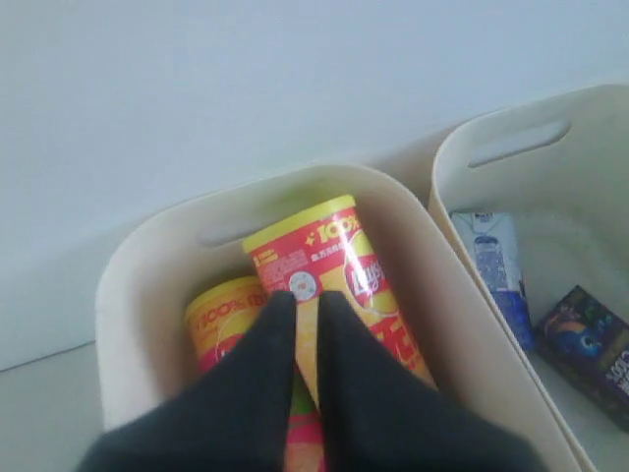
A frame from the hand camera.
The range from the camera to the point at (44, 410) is fourteen inches.
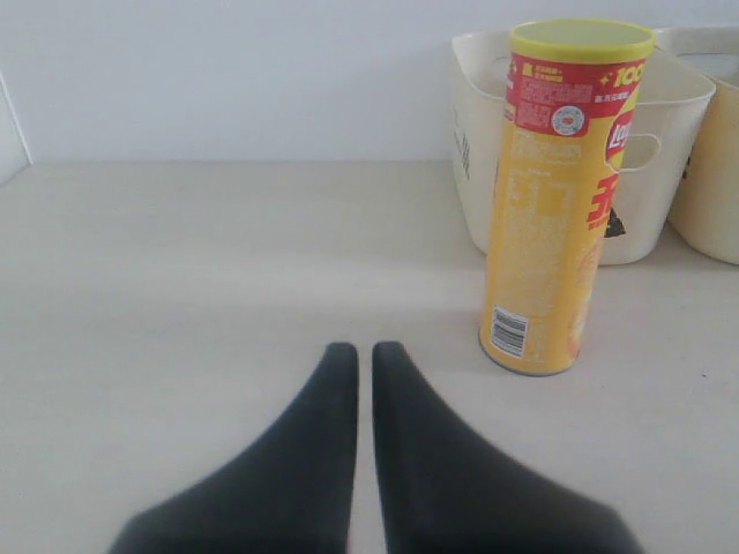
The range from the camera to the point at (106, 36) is twenty-four inches.
